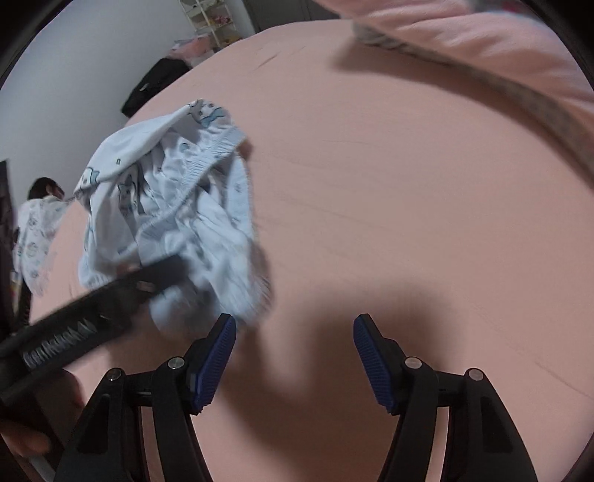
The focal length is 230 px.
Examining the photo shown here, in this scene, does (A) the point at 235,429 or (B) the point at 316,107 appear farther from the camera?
(B) the point at 316,107

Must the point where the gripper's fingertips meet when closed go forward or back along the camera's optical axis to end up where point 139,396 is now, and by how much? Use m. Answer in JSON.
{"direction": "back", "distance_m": 0.077}

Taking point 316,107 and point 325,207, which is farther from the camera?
point 316,107

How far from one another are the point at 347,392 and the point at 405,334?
4.9 centimetres

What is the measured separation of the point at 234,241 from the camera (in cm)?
13.7

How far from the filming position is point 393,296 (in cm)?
13.2

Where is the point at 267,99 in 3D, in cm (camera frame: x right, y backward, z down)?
(-3.8, -25.5, -20.9)

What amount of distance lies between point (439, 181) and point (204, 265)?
0.19 metres

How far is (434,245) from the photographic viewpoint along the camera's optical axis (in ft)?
0.45

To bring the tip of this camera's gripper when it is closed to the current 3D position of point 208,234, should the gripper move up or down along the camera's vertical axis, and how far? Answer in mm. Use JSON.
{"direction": "up", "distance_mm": 50}

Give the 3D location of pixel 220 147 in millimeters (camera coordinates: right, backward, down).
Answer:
(-57, -153, -82)

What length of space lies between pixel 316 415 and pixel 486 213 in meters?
0.19

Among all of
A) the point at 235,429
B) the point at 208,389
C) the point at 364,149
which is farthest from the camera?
the point at 364,149

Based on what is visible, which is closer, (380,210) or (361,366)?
(361,366)

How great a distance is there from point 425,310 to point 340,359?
0.198 feet

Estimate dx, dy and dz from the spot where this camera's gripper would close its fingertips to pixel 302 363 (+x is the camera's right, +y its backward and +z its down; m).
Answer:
(0.003, -0.001, 0.030)

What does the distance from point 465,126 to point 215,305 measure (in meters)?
0.29

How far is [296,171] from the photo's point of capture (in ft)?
0.62

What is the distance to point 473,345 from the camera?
0.10 meters

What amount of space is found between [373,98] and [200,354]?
0.29 metres

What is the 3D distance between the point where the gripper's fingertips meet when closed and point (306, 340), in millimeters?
18

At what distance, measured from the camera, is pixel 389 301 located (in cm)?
13.1

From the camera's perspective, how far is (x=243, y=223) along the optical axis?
16.6 cm

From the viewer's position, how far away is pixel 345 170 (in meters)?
0.18

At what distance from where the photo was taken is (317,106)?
22.4 cm

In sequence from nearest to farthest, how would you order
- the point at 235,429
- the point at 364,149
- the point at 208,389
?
1. the point at 208,389
2. the point at 235,429
3. the point at 364,149

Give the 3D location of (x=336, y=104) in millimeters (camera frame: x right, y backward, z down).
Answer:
(46, -219, -173)
